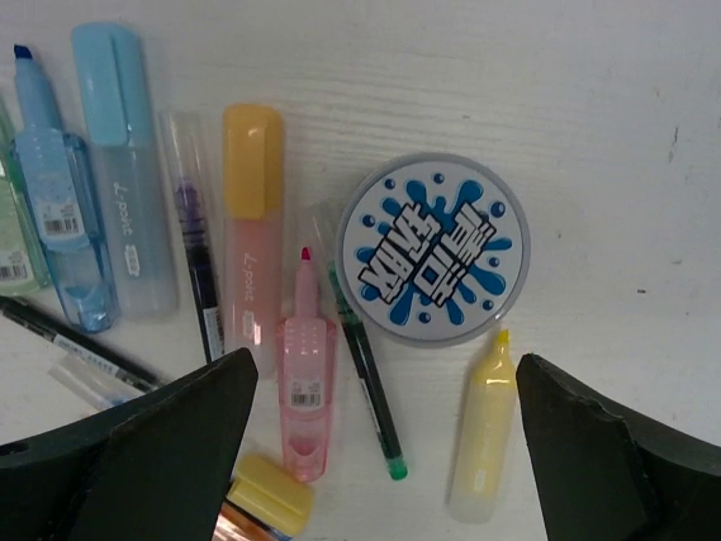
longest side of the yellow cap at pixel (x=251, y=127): 0.04 metres
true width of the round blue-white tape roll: 0.06 metres
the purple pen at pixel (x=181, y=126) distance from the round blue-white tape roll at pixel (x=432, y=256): 0.13 metres
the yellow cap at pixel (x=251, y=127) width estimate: 0.02 metres
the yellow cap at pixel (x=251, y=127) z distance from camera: 0.20 metres
